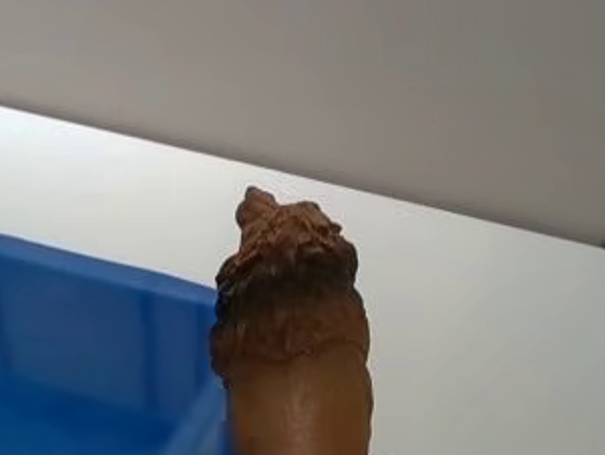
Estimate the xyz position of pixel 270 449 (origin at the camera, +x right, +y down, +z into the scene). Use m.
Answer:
(-0.006, 0.043, 0.150)

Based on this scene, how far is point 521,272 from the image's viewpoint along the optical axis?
47.8cm

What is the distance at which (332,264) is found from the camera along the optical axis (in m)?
0.16

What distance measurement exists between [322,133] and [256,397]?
0.42m

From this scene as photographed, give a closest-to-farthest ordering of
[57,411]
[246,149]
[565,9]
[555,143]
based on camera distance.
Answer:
[57,411], [565,9], [555,143], [246,149]

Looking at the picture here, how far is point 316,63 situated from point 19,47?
23.2 cm

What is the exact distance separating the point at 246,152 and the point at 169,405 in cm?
27.9

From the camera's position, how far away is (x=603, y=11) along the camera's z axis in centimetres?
46.9

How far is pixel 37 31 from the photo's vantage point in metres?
0.59

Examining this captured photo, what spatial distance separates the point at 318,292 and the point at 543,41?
0.38 meters

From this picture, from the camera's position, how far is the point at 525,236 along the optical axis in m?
0.51

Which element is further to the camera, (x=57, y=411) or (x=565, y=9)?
(x=565, y=9)

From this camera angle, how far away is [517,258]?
0.49 meters

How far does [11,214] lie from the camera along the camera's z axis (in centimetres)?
48.6

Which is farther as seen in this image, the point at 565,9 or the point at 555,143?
the point at 555,143

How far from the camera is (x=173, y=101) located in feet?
1.91

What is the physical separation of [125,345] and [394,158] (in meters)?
0.28

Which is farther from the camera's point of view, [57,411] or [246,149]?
[246,149]

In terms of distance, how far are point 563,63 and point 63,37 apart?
347 mm

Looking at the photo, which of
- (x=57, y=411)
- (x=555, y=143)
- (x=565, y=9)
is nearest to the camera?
(x=57, y=411)

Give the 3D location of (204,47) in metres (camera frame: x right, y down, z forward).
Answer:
(-0.068, -0.123, 0.556)

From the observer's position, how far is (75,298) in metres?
0.33

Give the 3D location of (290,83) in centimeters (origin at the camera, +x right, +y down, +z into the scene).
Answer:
(-0.9, -9.7, 55.0)
